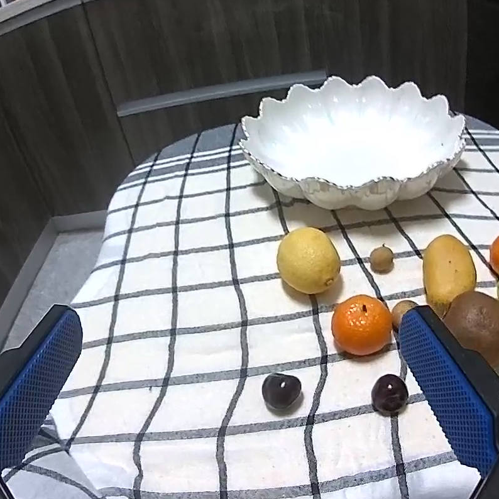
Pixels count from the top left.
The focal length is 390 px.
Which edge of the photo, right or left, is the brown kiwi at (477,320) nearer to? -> right
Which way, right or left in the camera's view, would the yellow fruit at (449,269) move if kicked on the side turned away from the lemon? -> left
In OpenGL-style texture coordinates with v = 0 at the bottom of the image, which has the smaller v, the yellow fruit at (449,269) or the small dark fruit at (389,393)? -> the small dark fruit
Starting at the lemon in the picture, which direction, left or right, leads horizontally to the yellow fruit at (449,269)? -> right
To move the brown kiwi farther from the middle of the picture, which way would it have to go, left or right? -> right
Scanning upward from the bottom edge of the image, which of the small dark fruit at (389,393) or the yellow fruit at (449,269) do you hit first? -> the small dark fruit
